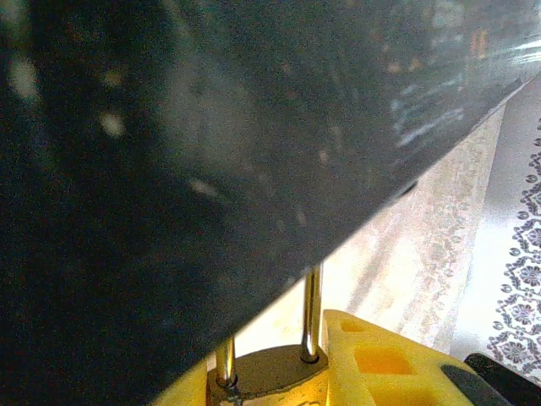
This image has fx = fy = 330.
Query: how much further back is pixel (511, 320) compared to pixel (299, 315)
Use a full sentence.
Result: The depth offset of pixel (511, 320) relative to pixel (299, 315) is 32.6 centimeters.
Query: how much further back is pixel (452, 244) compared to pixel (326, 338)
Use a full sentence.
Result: The depth offset of pixel (452, 244) relative to pixel (326, 338) is 32.6 centimeters.
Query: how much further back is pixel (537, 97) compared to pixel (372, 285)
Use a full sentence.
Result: The depth offset of pixel (537, 97) relative to pixel (372, 285) is 28.7 centimeters.
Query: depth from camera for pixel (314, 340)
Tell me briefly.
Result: Pixel (314, 340) is at a depth of 7.9 centimeters.
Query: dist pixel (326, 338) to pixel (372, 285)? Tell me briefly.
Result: The 3D distance between pixel (326, 338) and pixel (372, 285) comes to 18.9 centimeters.
